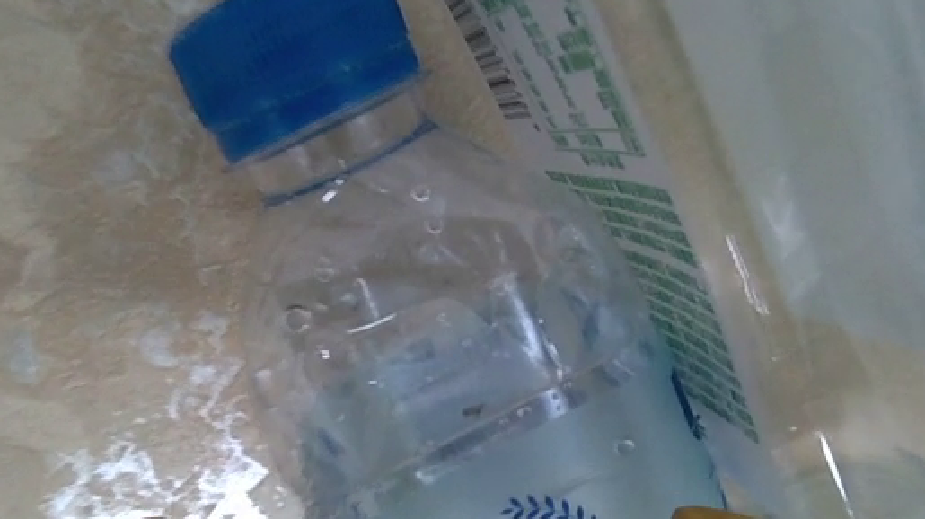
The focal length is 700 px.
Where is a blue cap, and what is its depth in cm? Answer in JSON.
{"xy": [306, 45], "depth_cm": 8.8}
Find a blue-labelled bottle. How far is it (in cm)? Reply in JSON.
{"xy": [478, 422], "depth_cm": 9.1}
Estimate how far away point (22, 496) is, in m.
0.134
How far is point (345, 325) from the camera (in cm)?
9.1
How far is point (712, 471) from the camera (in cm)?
10.1
